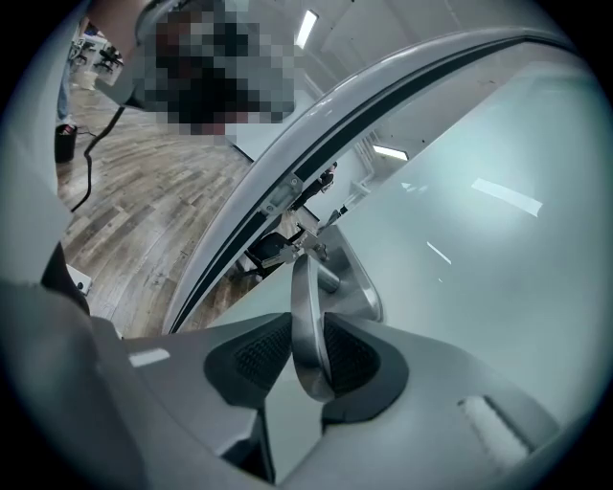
pixel (x=355, y=178) z-depth (m):
4.15
excess range of pixel (x=361, y=173) relative to pixel (x=263, y=174) (m):
3.92
greater camera distance (pixel (x=282, y=228), pixel (x=231, y=235)):
pixel (x=282, y=228)
farther object (pixel (x=320, y=158) | pixel (x=361, y=189)):
pixel (x=361, y=189)
pixel (x=231, y=235) → pixel (x=263, y=174) length (m):
0.12
line length pixel (x=361, y=189) to pixel (x=320, y=158) (m):
4.19
real distance pixel (x=361, y=173) to pixel (x=282, y=228) (m):
3.23
